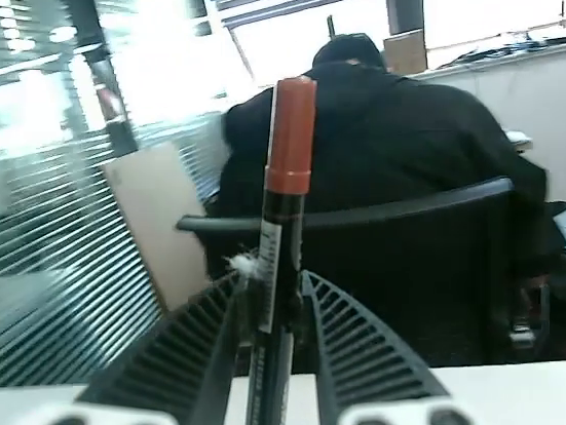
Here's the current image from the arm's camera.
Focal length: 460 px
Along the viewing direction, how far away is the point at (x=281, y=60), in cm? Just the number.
211.3
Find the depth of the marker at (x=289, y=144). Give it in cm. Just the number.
11.6
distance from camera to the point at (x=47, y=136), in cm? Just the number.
106.0
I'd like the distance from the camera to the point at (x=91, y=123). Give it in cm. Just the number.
120.1
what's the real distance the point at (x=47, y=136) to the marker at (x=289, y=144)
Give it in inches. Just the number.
43.0
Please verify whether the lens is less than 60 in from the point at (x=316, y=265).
Yes.
